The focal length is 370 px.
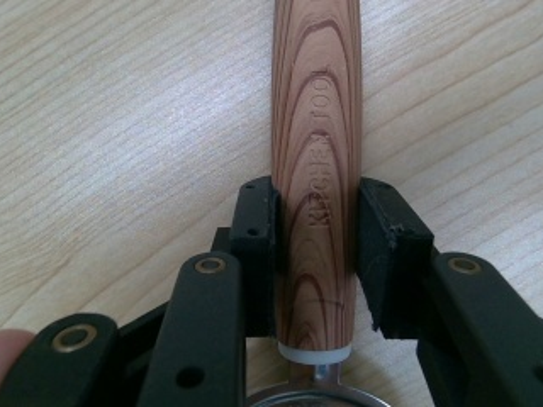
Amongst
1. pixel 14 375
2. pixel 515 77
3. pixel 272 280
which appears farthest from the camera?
pixel 515 77

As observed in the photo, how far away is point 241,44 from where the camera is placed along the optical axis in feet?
0.345

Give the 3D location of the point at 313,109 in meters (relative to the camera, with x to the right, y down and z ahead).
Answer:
(0.009, -0.021, 0.081)

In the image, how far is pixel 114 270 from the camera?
0.378ft

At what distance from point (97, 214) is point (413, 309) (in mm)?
92

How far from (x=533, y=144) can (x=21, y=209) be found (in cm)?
15.5

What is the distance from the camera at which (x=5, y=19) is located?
4.20 inches

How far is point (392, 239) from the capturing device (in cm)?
6.9

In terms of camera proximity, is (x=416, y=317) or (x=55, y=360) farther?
(x=416, y=317)

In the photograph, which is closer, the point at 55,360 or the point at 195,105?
the point at 55,360

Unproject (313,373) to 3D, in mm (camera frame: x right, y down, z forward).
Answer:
(10, 42, 90)

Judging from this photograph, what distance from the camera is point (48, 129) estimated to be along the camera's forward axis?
4.34 inches

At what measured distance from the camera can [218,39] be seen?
10.5cm

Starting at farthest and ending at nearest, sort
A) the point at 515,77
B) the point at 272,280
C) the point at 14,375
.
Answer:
the point at 515,77, the point at 272,280, the point at 14,375

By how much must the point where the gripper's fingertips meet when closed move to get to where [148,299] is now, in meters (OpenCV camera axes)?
(-0.051, 0.028, 0.005)

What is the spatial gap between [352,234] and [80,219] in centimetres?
8.2

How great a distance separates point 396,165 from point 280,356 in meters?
0.068

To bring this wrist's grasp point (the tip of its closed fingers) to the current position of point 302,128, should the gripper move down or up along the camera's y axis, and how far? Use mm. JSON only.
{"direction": "up", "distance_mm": 19}

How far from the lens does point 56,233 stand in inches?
4.51

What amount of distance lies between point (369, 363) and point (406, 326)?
46 millimetres

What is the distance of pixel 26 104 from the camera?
110 mm

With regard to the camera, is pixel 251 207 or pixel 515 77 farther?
pixel 515 77

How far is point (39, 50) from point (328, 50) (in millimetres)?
85

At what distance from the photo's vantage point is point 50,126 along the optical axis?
0.361 feet

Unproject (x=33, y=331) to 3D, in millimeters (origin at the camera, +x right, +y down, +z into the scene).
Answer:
(-77, 41, 119)

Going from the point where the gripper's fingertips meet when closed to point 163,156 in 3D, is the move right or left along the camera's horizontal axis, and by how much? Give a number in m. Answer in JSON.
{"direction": "left", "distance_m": 0.044}

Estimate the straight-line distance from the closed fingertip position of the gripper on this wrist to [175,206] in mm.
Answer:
41
